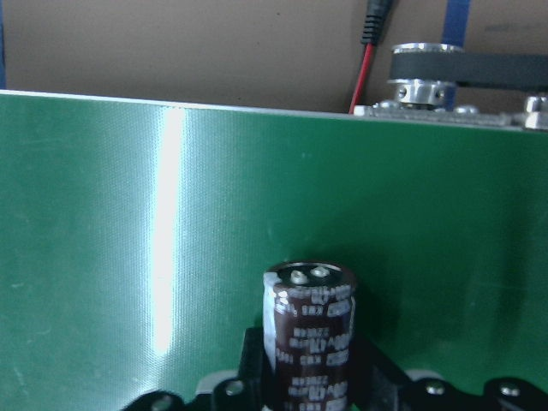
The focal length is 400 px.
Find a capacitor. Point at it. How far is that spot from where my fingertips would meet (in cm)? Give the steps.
Where the fingertips would meet: pixel (305, 351), depth ≈ 16.0 cm
Capacitor: pixel (309, 306), depth ≈ 12.0 cm
Ahead = object depth - fingertip depth = 12.0 - 16.0 = -4.0 cm
Right of the fingertips ≈ -0.2 cm
Down from the fingertips ≈ -2.9 cm
Total distance = sqrt(ahead^2 + right^2 + down^2) = sqrt((-4.0)^2 + (-0.2)^2 + (-2.9)^2) = 4.9 cm
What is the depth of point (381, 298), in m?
0.146
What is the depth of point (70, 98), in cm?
14.9
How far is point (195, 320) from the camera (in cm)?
16.1
